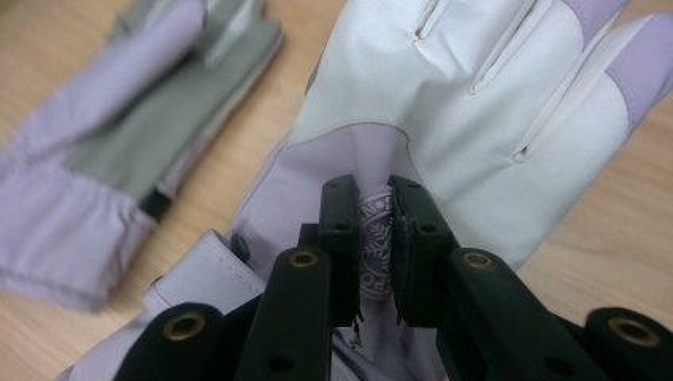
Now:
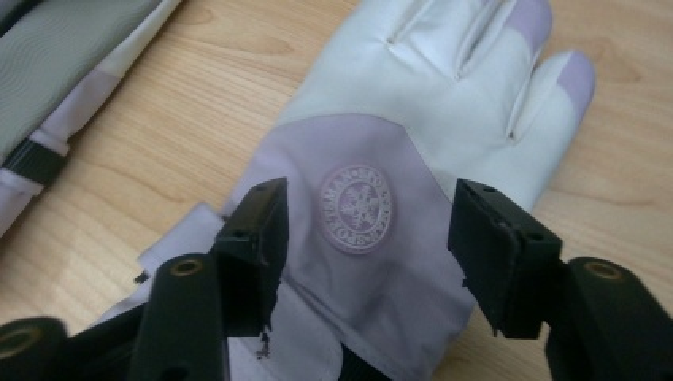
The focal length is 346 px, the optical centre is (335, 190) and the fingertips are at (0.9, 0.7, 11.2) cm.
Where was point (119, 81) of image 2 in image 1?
[211, 144]
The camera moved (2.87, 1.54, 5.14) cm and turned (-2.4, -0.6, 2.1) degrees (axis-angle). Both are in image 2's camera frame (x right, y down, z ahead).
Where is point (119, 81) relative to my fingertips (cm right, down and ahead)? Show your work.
Same point in image 1: (211, 144)
Lens distortion: small
Corrected for the turn = (211, 144) rotated by (2.4, 0.6, -2.1) degrees = (212, 134)
Parallax in x = 212 - 119 = 93 px
Pixels from centre = 212 - 335 = -123 px
Depth = (focal length × move right - pixels from centre × move ahead) / parallax = (346 × 2.87 - (-123) × 5.14) / 93 = (993.02 - (-632.22)) / 93 = 1625.24 / 93 = 17.5 cm
Right of the camera = (x - centre x) × depth / focal length = (119 - 335) × 17.5 / 346 = -10.9 cm
Down from the camera = (y - centre y) × depth / focal length = (81 - 190) × 17.5 / 346 = -5.5 cm
From the fingertips = (right, down, depth) - fingertips = (-10.9, -5.5, 17.5) - (0.9, 0.7, 11.2) = (-11.8, -6.2, 6.3) cm
Is that point where the fingertips would close? no
